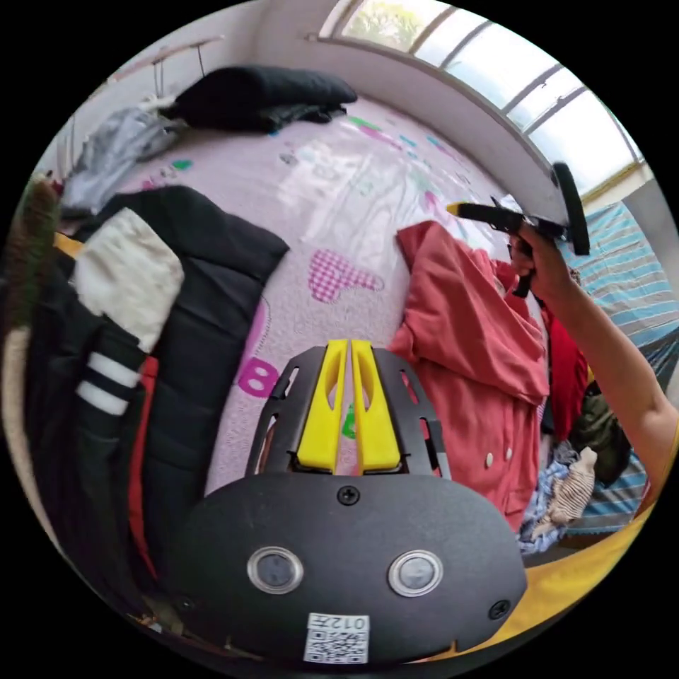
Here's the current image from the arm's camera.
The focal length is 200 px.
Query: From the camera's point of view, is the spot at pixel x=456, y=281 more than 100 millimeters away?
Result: Yep.
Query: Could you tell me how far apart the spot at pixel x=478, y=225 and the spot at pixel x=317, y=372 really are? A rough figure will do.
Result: 75 centimeters.
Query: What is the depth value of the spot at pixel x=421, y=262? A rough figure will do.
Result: 26 centimeters.
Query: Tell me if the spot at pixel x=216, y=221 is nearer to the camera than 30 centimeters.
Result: Yep.
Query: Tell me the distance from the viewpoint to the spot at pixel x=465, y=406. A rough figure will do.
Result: 28 centimeters.
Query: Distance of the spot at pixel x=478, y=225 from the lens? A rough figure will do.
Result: 50 centimeters.
